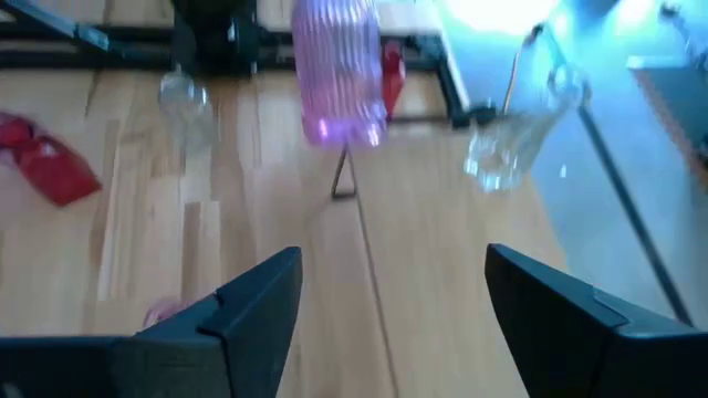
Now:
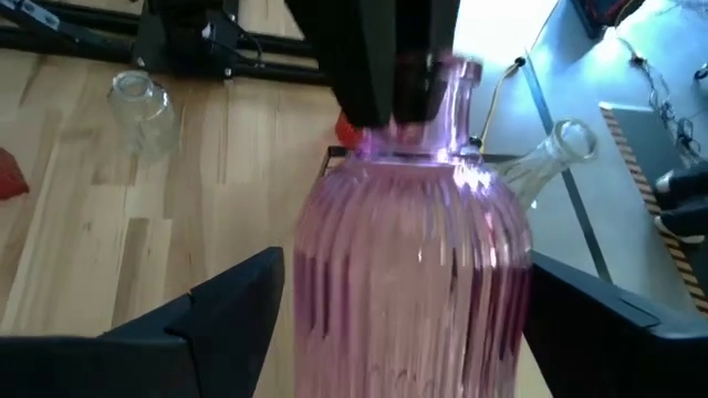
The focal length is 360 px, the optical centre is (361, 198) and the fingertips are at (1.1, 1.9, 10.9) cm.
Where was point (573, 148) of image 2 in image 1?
[566, 98]
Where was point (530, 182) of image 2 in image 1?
[533, 135]
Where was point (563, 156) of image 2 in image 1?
[559, 107]
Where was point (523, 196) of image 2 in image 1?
[528, 147]
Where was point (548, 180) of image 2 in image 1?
[551, 131]
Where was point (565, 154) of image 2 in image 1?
[560, 104]
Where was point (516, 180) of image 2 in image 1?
[521, 134]
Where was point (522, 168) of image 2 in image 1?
[526, 122]
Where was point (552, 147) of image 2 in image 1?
[551, 102]
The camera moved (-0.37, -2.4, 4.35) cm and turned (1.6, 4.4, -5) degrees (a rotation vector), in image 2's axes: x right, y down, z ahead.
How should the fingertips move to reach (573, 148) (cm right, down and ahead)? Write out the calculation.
Same point in image 1: (566, 98)
Lens distortion: small
Corrected for the turn = (566, 98) rotated by (-1.6, -4.4, 5) degrees = (537, 129)
Shift in x = 537 - 573 = -36 px
Pixels from centre = 537 - 361 = 176 px
Depth = (focal length · move right - pixels from centre · move ahead) / shift = (360 · (-0.37) - 176 · 4.35) / (-36) = (-133.2 - 765.6) / (-36) = -898.8 / (-36) = 25.0 cm
Right of the camera ≈ 14.9 cm
Down from the camera ≈ -3.5 cm
From the fingertips = (right, down, depth) - fingertips = (14.9, -3.5, 25.0) - (1.1, 1.9, 10.9) = (13.8, -5.4, 14.1) cm
If I closed now, would that point be between the fingertips? no
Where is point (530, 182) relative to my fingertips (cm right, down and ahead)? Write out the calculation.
Same point in image 1: (533, 135)
Lens distortion: small
Corrected for the turn = (533, 135) rotated by (-1.6, -4.4, 5) degrees = (504, 161)
Shift in x = 504 - 530 = -26 px
Pixels from centre = 504 - 361 = 143 px
Depth = (focal length · move right - pixels from centre · move ahead) / shift = (360 · (-0.37) - 143 · 4.35) / (-26) = (-133.2 - 622.05) / (-26) = -755.25 / (-26) = 29.0 cm
Right of the camera = (x - centre x) · depth / focal length = (530 - 361) · 29.0 / 360 = 13.6 cm
Down from the camera = (y - centre y) · depth / focal length = (182 - 198) · 29.0 / 360 = -1.3 cm
From the fingertips = (right, down, depth) - fingertips = (13.6, -1.3, 29.0) - (1.1, 1.9, 10.9) = (12.5, -3.2, 18.1) cm
If I closed now, would that point be between the fingertips? no
